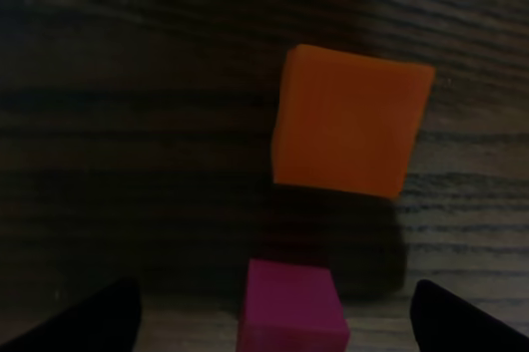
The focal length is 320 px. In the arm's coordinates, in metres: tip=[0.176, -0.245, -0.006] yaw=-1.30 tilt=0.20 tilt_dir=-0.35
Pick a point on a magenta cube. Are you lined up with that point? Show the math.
Magenta cube: pixel (293, 327)
Going straight down, the gripper lands at: (273, 299)
Offset right in the picture: about 0.004 m
Offset up in the picture: about 0.006 m (measured in the arm's xy plane; from this camera angle, the point appears below the landing spot)
Picture right, in the arm's axes = (cos(yaw), sin(yaw)) = (cos(-1.30), sin(-1.30)) = (0.267, -0.964)
Picture up, in the arm's axes = (-sin(yaw), cos(yaw)) = (0.964, 0.267)
Move = offset right * picture right + offset up * picture up = 0.004 * (0.267, -0.964) + 0.006 * (0.964, 0.267) = (0.007, -0.002) m
New position = tip + move = (0.176, -0.245) + (0.007, -0.002) = (0.183, -0.247) m
Length of the move = sqrt(0.007^2 + (-0.002)^2) = 0.007 m
Lined up (within 0.02 m)? 0.007 < 0.02, so yes
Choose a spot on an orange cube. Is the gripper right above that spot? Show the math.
Orange cube: pixel (353, 96)
Going straight down, the gripper lands at: (273, 299)
Offset right in the picture: about 0.013 m
Offset up in the picture: about 0.060 m
Picture right, in the arm's axes = (cos(yaw), sin(yaw)) = (cos(-1.30), sin(-1.30)) = (0.267, -0.964)
Picture up, in the arm's axes = (-sin(yaw), cos(yaw)) = (0.964, 0.267)
Move = offset right * picture right + offset up * picture up = 0.013 * (0.267, -0.964) + 0.060 * (0.964, 0.267) = (0.061, 0.003) m
New position = tip + move = (0.176, -0.245) + (0.061, 0.003) = (0.237, -0.242) m
Length of the move = sqrt(0.061^2 + 0.003^2) = 0.061 m
Lined up (within 0.02 m)? 0.061 >= 0.02, so no
